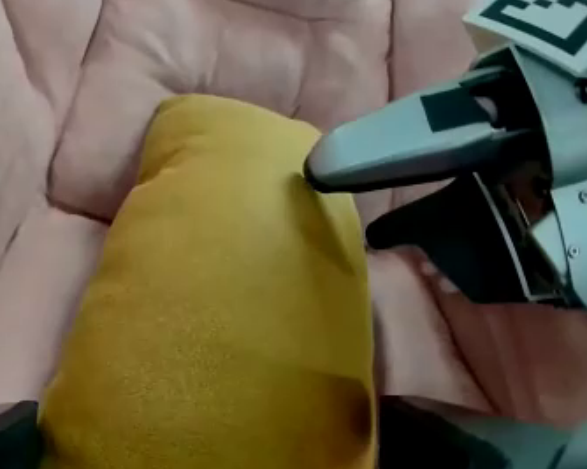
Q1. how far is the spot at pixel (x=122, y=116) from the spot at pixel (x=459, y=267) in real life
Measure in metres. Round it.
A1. 0.27 metres

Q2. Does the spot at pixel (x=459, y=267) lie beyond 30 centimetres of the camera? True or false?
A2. False

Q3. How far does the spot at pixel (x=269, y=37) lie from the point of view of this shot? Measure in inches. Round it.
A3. 11 inches

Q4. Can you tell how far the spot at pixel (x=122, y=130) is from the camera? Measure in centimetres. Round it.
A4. 18 centimetres

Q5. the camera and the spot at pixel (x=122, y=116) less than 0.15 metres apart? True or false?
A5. False

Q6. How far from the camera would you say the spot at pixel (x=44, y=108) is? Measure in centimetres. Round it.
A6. 13 centimetres

